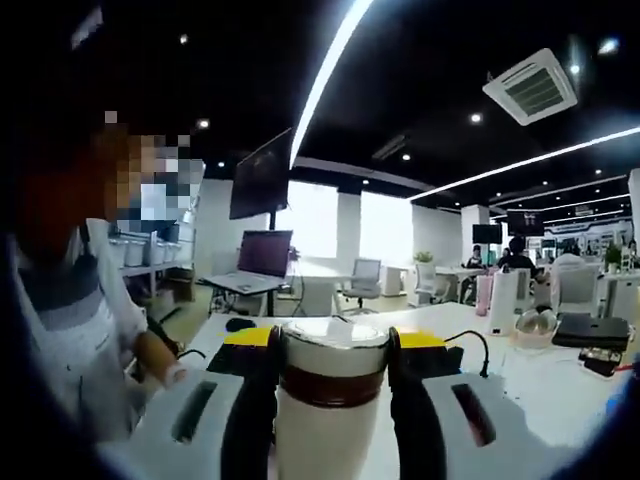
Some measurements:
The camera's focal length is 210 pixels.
The estimated depth of the point at (490, 167) from the camera is 3.25 m.
The estimated depth of the point at (363, 230) from the camera is 5.10 m.
The estimated depth of the point at (248, 292) from the camera is 0.72 m.
The estimated depth of the point at (266, 90) from the camera is 2.18 m.
The estimated depth of the point at (420, 205) from the camera is 5.39 m.
